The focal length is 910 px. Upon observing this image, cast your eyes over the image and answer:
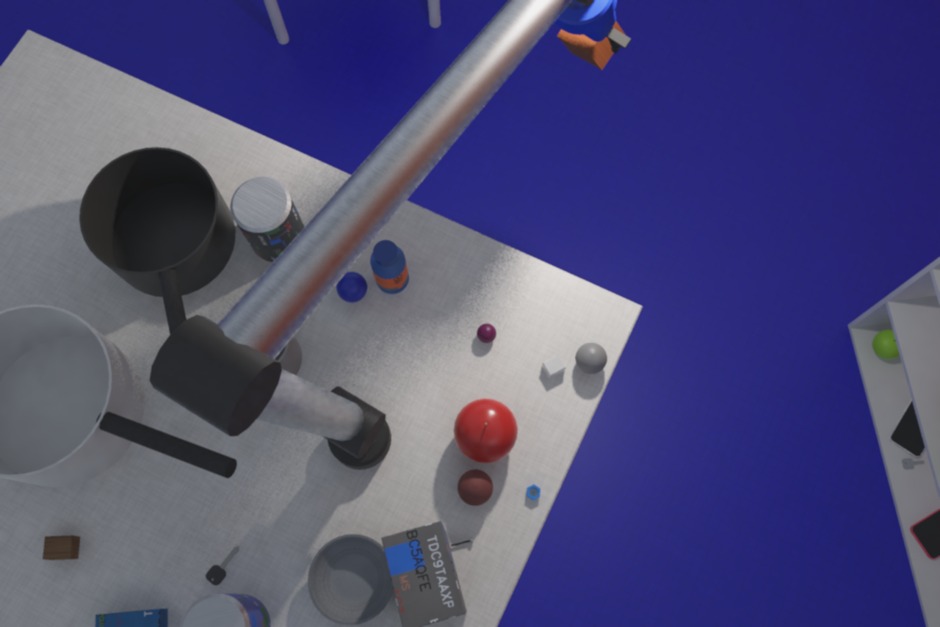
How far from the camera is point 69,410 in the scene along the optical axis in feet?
3.701

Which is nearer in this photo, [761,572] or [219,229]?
[219,229]

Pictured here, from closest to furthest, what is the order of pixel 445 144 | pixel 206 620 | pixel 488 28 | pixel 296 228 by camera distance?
1. pixel 445 144
2. pixel 488 28
3. pixel 206 620
4. pixel 296 228

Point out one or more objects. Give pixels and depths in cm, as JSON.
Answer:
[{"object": "can", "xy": [266, 216], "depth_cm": 109.0}]

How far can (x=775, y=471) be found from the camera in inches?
75.73

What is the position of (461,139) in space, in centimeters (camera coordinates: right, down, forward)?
(-2.0, -41.5, 216.6)

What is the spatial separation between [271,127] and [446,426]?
128.9cm

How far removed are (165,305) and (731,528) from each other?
130.4cm

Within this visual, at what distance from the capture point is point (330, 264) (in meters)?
0.635

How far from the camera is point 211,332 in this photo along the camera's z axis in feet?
1.919

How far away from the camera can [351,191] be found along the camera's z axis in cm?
66.3

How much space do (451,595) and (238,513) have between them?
1.059 ft

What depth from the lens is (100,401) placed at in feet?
3.711

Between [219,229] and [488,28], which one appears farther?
[219,229]

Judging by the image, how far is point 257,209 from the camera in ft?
3.587

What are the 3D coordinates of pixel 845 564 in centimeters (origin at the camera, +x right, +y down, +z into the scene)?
(77.4, 51.8, 186.5)

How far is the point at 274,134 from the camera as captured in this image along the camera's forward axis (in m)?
2.173

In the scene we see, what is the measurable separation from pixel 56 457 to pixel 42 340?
152 mm
